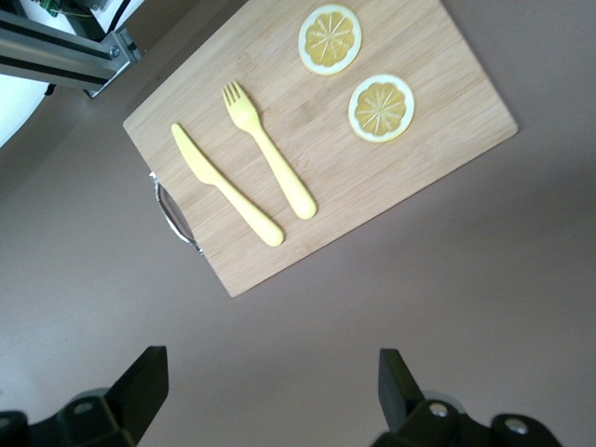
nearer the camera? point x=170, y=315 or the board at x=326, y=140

The board at x=326, y=140.

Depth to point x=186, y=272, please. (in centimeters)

About 44 centimeters.

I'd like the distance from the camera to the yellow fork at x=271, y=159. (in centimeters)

About 36 centimeters.

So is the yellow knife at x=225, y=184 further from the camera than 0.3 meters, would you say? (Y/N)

Y.

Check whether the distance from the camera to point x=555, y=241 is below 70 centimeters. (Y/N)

Y.

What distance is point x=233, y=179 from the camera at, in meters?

About 0.39 meters.

